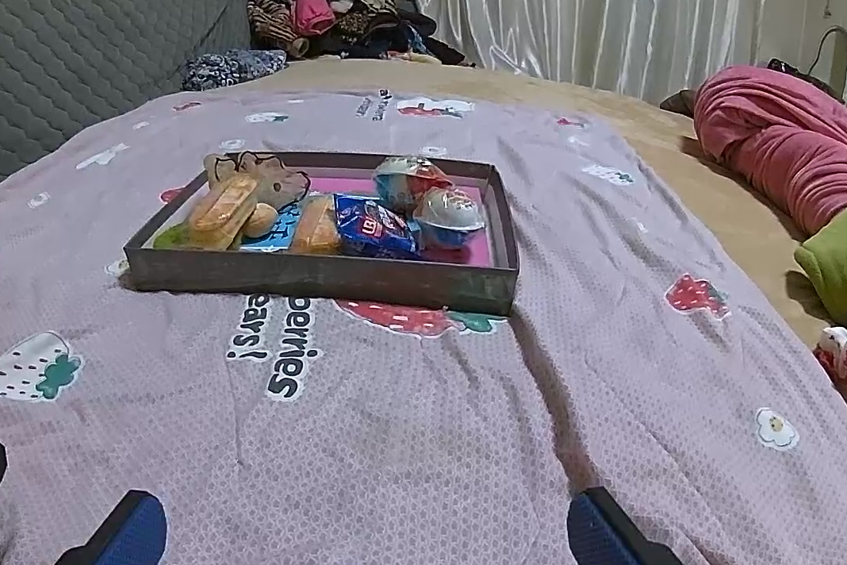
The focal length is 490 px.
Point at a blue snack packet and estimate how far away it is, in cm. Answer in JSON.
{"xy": [367, 225], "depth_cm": 34.8}
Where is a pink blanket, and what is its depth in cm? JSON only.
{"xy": [751, 136], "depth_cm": 61.4}
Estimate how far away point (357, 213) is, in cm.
36.1
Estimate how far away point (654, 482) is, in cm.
20.3
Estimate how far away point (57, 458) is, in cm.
21.5
